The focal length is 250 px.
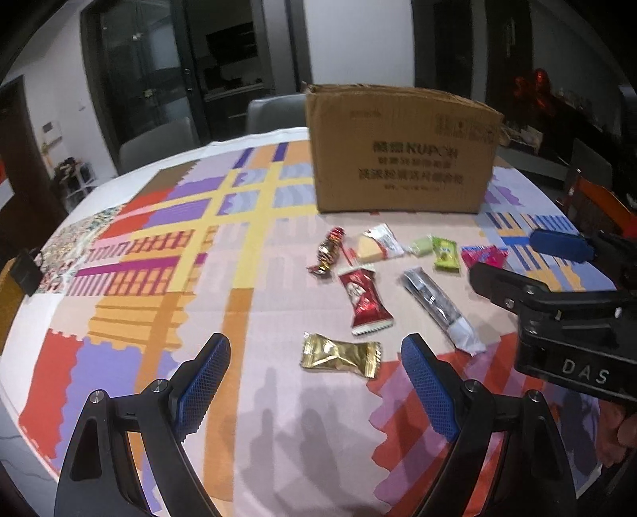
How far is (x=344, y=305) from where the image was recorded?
213mm

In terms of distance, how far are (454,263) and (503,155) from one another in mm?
2345

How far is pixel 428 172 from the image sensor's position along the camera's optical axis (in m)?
0.247

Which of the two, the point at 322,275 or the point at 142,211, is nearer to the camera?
the point at 322,275

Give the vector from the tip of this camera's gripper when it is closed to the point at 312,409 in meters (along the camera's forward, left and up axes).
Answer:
(0.023, 0.002, -0.064)

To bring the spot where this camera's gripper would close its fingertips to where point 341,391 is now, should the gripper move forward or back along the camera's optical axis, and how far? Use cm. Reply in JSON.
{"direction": "forward", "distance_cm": 3.1}

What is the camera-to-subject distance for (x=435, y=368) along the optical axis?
0.270 feet

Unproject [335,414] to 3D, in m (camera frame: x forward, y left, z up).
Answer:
(0.150, -0.014, -0.101)

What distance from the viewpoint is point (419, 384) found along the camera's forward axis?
88 millimetres

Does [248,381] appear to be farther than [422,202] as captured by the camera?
No

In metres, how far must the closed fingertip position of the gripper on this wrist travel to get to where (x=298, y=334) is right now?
0.070

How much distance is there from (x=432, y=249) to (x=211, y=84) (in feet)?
13.088

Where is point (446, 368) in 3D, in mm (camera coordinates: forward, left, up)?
(81, -51, -39)

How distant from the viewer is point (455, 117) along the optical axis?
7.50 inches

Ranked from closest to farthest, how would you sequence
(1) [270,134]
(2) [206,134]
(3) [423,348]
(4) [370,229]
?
(3) [423,348] → (4) [370,229] → (1) [270,134] → (2) [206,134]

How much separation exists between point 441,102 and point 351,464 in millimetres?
323

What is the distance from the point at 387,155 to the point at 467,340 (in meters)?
0.201

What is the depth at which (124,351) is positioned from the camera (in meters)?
0.191

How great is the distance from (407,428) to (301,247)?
0.205 m

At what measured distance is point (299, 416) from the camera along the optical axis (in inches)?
5.93

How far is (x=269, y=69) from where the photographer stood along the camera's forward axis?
116.8 cm

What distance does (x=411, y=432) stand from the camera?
133mm

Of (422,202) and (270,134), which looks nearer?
(422,202)

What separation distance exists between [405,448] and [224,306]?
0.197 meters

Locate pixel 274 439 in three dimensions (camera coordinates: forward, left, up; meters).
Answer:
(0.140, 0.029, -0.118)

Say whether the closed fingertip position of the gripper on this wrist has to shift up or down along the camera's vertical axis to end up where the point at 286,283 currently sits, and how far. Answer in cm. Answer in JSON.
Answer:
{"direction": "up", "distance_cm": 2.2}

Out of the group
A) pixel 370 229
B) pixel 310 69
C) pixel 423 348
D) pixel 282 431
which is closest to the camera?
pixel 423 348
